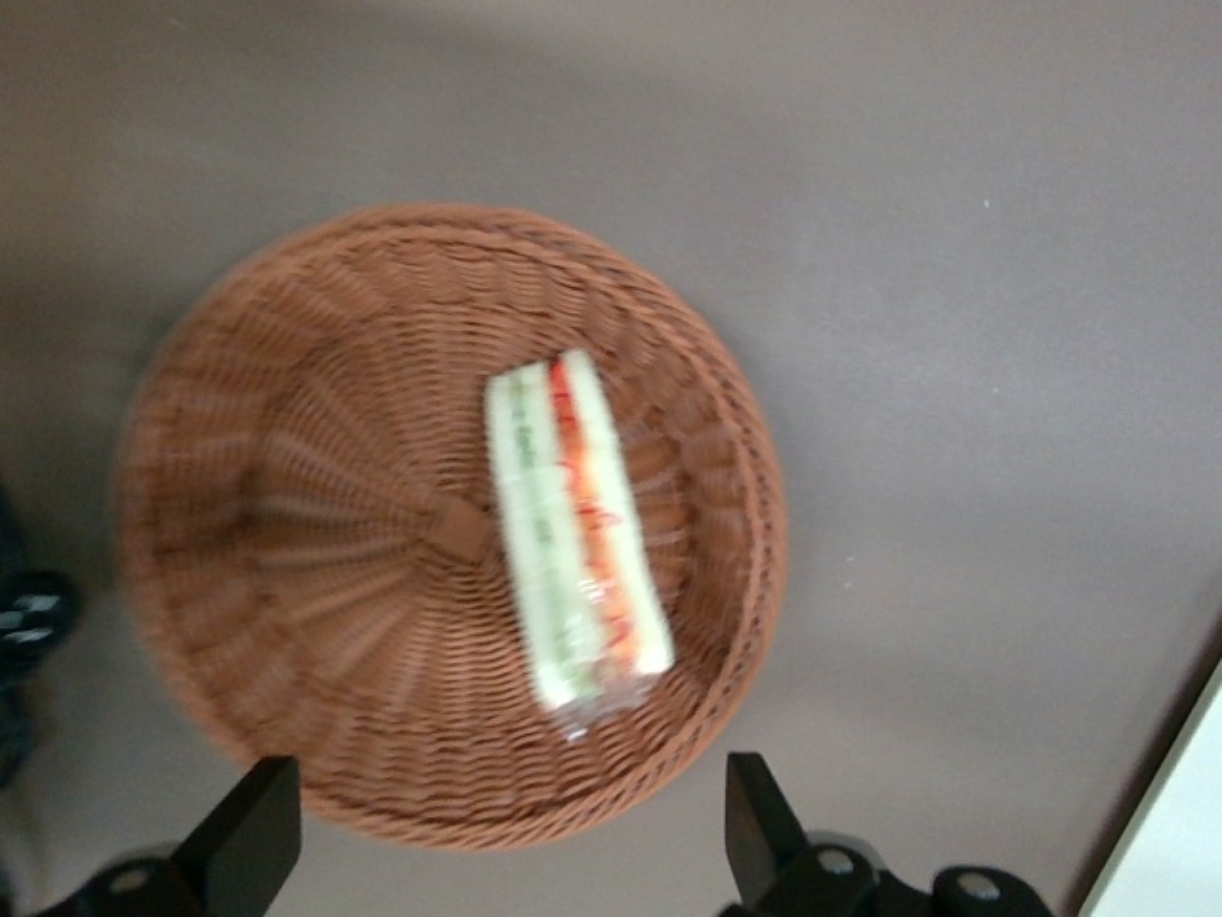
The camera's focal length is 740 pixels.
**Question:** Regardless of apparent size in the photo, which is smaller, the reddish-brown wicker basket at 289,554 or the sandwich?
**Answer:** The sandwich.

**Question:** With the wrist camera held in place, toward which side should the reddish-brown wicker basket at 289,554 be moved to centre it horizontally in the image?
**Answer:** Right.

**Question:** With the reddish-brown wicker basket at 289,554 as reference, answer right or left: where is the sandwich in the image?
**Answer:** Right.

